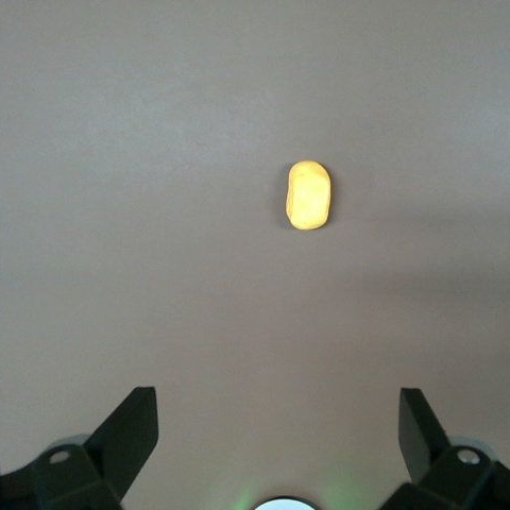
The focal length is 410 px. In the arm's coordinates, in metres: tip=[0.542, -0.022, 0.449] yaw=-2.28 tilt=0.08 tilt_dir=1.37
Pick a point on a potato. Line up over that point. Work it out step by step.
Potato: at (310, 194)
Spot straight below the gripper: (318, 263)
Gap right in the image ~ -0.007 m
Gap up in the image ~ 0.098 m
Image right, in the arm's axes = (cos(yaw), sin(yaw)) = (cos(-2.28), sin(-2.28)) = (-0.651, -0.759)
Image up, in the arm's axes = (-sin(yaw), cos(yaw)) = (0.759, -0.651)
Move = gap right * image right + gap up * image up = -0.007 * (-0.651, -0.759) + 0.098 * (0.759, -0.651) = (0.079, -0.058) m
Target = tip + move = (0.542, -0.022) + (0.079, -0.058) = (0.621, -0.080) m
Distance to move = sqrt(0.079**2 + (-0.058)**2) = 0.098 m
Lined up already (within 0.02 m)? 0.098 >= 0.02, so no
